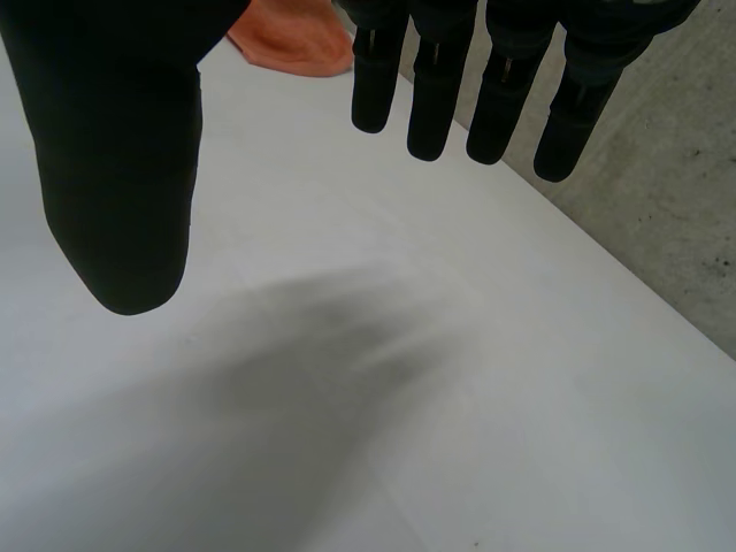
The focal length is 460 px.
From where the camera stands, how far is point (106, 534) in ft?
0.437

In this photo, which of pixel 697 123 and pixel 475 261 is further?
pixel 697 123

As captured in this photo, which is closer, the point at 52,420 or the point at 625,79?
the point at 52,420

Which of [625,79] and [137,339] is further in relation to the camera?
[625,79]

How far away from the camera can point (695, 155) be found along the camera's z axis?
53.7cm

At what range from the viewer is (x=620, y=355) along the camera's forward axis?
380 millimetres

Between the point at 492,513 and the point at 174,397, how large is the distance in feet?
0.476

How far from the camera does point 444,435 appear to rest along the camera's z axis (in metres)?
0.219

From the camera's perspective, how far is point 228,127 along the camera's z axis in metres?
0.332

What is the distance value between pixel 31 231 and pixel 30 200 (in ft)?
0.068

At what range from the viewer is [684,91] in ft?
1.751

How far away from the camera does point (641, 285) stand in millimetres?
561

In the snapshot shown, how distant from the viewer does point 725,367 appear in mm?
498

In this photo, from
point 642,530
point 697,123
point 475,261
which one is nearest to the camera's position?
point 642,530

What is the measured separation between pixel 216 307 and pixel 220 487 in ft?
0.264

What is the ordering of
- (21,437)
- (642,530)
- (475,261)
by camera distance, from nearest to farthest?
(21,437) → (642,530) → (475,261)

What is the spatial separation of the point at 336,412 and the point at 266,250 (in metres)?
0.101

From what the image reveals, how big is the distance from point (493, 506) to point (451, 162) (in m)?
0.407

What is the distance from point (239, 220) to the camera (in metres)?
0.261

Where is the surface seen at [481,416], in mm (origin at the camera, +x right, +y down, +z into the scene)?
(62, 77, 240)

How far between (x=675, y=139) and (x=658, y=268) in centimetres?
16.1

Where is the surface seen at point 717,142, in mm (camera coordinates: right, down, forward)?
(410, -151, 521)

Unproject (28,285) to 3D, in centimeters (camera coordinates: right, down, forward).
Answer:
(-13.1, 0.5, 17.5)
